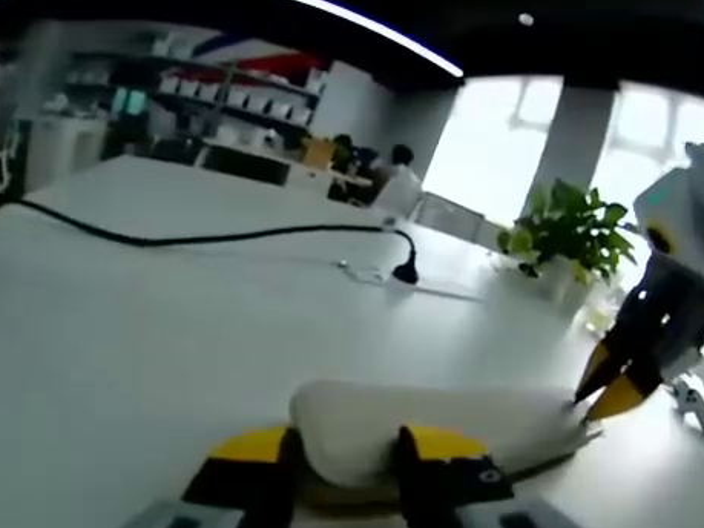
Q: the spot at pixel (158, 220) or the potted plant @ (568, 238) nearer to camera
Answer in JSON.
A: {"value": "spot at pixel (158, 220)"}
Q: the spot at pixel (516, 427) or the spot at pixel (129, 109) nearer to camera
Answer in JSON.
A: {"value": "spot at pixel (516, 427)"}
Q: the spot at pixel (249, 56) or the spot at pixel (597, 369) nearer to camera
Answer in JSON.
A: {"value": "spot at pixel (597, 369)"}
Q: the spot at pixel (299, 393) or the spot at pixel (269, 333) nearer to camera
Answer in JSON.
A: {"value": "spot at pixel (299, 393)"}
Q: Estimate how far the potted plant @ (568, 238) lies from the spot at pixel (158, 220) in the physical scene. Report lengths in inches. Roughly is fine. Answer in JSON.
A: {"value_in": 37}
